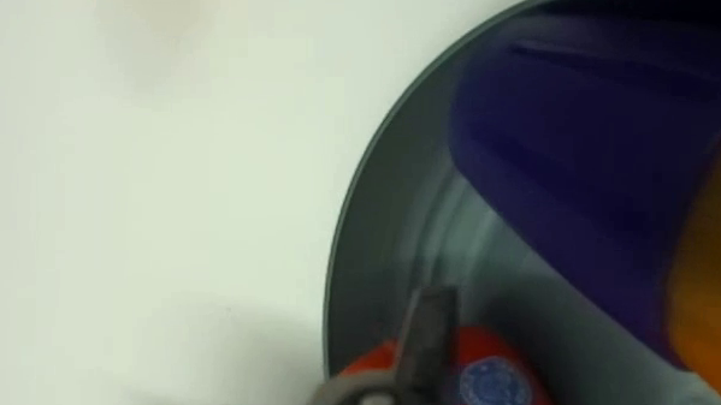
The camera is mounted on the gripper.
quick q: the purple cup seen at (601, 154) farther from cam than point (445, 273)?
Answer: No.
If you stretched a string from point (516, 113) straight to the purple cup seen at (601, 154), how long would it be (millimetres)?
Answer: About 29 mm.
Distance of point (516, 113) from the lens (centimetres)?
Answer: I'd say 20.5 cm.
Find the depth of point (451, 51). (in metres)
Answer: I'd say 0.250 m.
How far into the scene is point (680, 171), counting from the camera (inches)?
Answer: Estimated at 6.5 in.
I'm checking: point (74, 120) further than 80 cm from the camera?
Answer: No.
